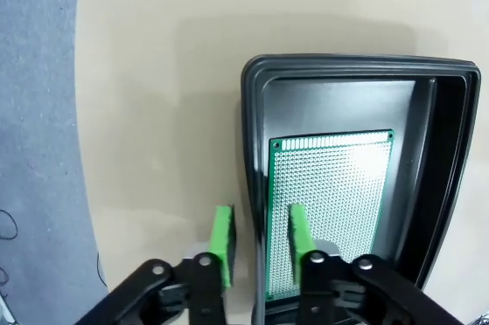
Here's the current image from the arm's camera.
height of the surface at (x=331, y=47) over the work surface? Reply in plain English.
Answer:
The surface at (x=331, y=47) is 0.0cm above the work surface.
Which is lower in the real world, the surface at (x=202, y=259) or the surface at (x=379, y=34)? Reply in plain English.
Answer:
Of the surface at (x=202, y=259) and the surface at (x=379, y=34), the surface at (x=379, y=34) is lower.
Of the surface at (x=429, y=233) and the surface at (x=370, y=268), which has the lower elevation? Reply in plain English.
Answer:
The one that's lower is the surface at (x=429, y=233).
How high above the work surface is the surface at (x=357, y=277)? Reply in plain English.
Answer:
Relative to the work surface, the height of the surface at (x=357, y=277) is 8.7cm.
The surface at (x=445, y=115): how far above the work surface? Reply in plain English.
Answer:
Measured up from the work surface, the surface at (x=445, y=115) is at 2.1cm.
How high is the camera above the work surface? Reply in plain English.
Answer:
The lens's height over the work surface is 15.0cm.
